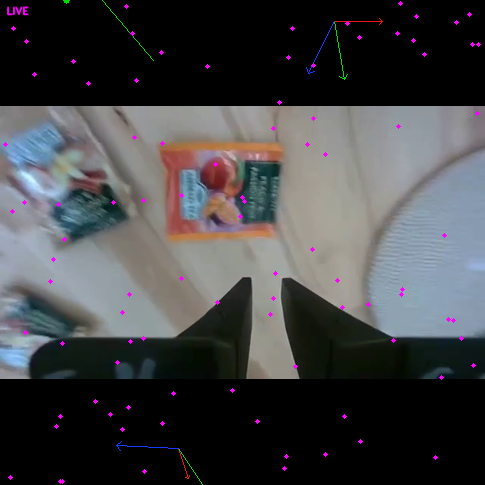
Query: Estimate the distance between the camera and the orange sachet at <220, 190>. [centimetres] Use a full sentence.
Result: The camera sees the orange sachet at <220, 190> at a depth of 16.4 centimeters.
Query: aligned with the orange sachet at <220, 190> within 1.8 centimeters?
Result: No
